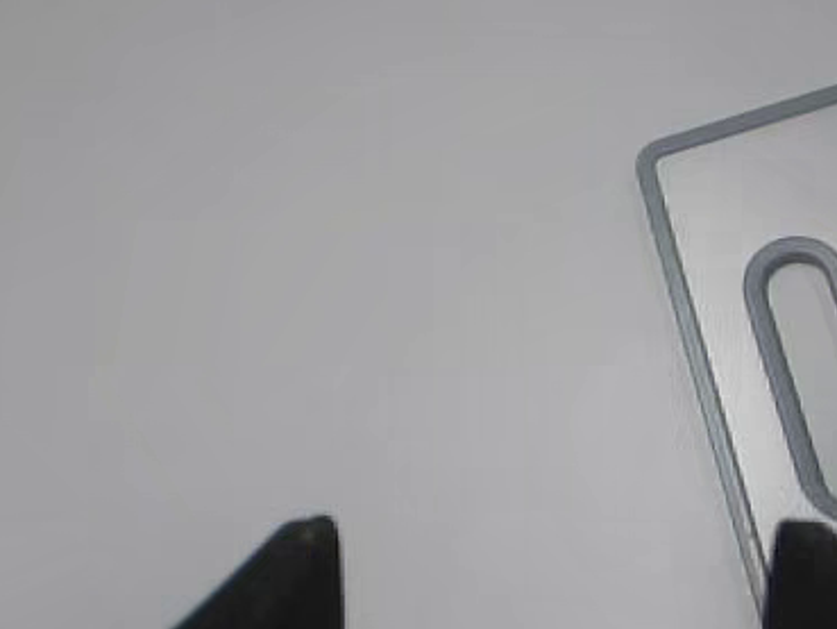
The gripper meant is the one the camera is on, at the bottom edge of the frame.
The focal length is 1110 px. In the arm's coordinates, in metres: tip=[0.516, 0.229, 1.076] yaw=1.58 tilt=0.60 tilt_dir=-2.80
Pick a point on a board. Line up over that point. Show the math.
Board: at (706, 366)
Going straight down, the gripper lands at: (716, 562)
Offset right in the picture ≈ -0.002 m
Offset up in the picture ≈ 0.075 m
Picture right, in the arm's axes = (cos(yaw), sin(yaw)) = (cos(1.58), sin(1.58)) = (-0.009, 1.000)
Picture up, in the arm's axes = (-sin(yaw), cos(yaw)) = (-1.000, -0.009)
Move = offset right × picture right + offset up × picture up = -0.002 × (-0.009, 1.000) + 0.075 × (-1.000, -0.009) = (-0.075, -0.003) m
Goal = tip + move = (0.516, 0.229) + (-0.075, -0.003) = (0.441, 0.226) m
Length of the move = √((-0.075)² + (-0.003)²) = 0.075 m
Lined up to begin with (within 0.02 m)? 0.075 ≥ 0.02, so no
